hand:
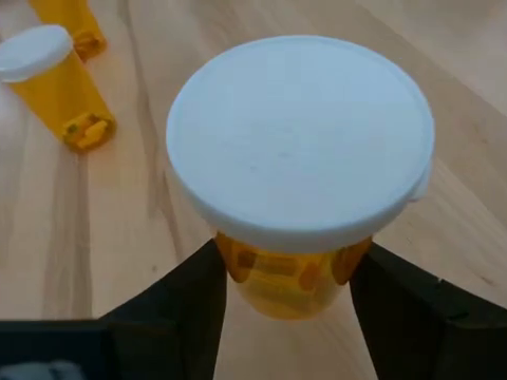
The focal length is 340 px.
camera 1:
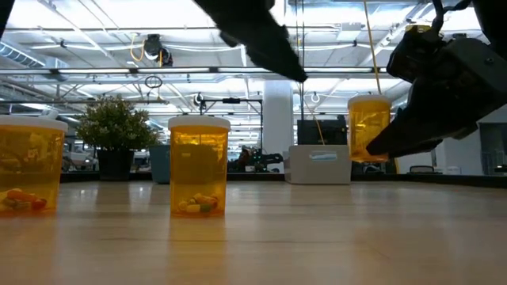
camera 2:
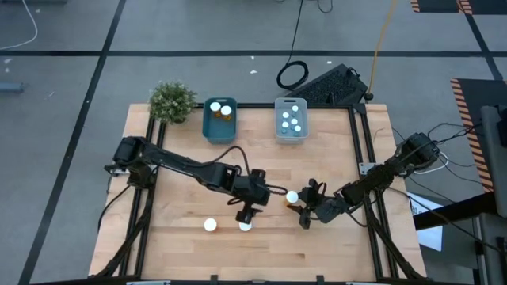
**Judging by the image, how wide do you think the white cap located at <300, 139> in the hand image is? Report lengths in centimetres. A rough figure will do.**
about 4 centimeters

